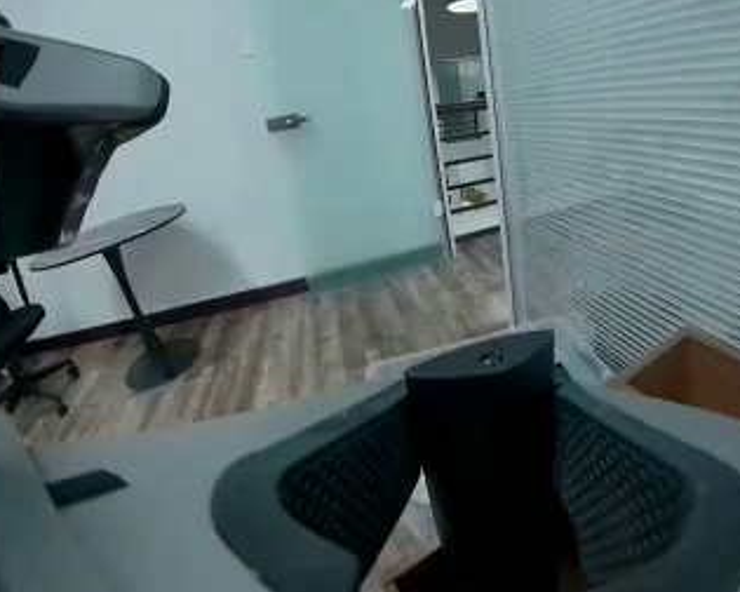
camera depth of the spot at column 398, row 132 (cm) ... 198.7
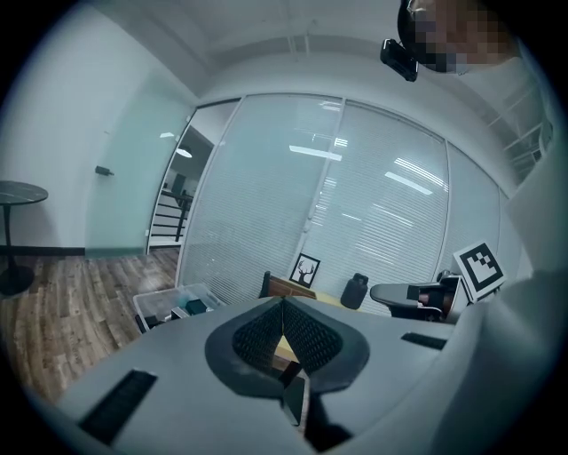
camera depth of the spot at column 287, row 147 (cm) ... 101.4
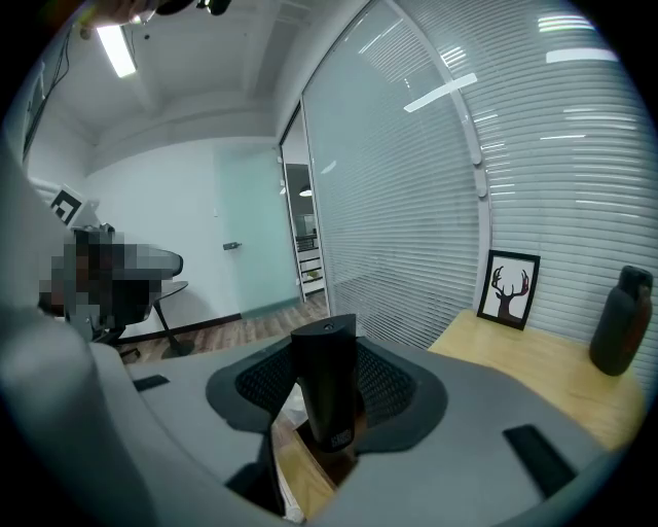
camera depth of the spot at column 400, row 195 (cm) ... 60.3
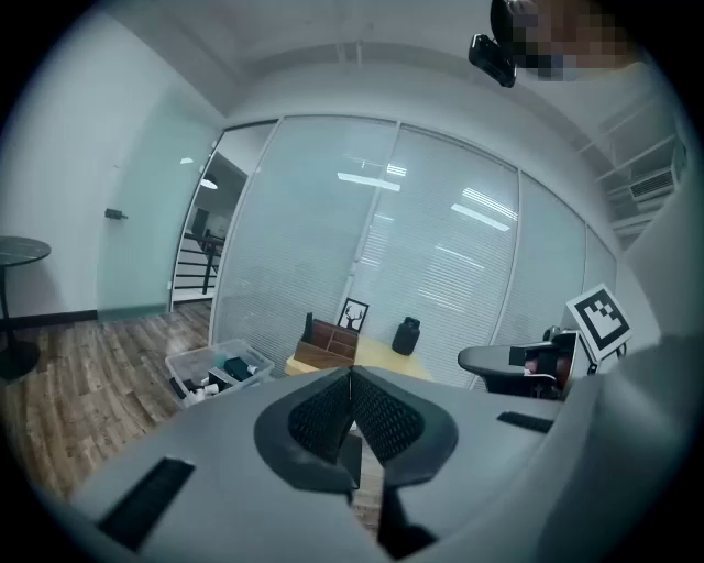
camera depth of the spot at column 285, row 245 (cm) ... 116.8
